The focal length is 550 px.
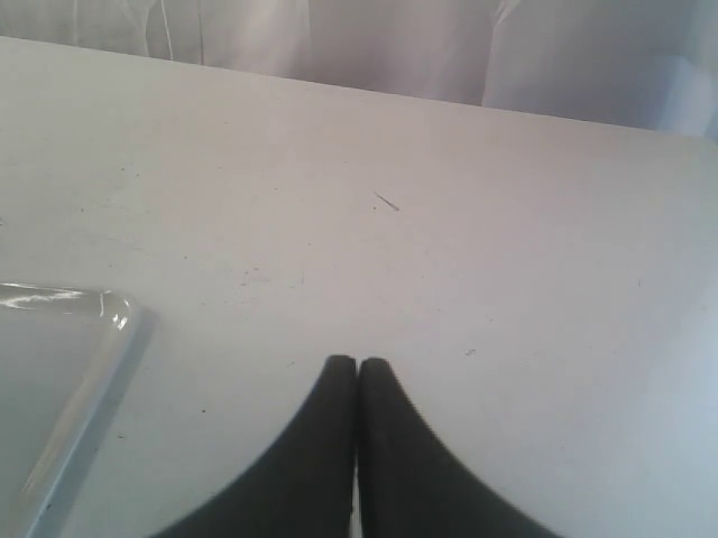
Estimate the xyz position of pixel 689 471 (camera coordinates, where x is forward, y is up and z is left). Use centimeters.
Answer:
(28.2, -11.6, -16.8)

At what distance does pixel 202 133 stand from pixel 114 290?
9.68 inches

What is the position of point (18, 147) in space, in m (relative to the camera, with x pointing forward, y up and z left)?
(0.540, 0.092, 0.328)

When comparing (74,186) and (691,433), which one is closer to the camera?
(691,433)

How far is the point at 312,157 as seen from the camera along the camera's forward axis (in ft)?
1.769

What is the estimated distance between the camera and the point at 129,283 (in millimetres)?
384

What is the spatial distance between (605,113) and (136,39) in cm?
60.4

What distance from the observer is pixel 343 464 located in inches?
2.80

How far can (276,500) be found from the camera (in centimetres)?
6.1

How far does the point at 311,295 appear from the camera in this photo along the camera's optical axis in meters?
0.379

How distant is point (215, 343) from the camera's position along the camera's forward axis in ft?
1.120

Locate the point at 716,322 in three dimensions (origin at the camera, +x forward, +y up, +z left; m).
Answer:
(0.370, -0.053, -0.238)

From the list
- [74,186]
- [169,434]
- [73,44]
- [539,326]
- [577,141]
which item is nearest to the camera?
[169,434]

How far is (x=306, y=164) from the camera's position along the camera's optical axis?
52.7 cm

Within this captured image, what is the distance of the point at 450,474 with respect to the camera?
0.217 feet

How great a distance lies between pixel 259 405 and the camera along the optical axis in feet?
1.005

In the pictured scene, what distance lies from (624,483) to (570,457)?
0.026m

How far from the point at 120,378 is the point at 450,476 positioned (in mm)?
292

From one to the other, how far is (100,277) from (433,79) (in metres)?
0.459

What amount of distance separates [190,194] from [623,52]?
1.623 feet

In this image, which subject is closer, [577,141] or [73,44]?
[577,141]

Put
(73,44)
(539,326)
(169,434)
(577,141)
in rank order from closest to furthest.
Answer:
(169,434), (539,326), (577,141), (73,44)

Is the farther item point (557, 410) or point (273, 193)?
point (273, 193)
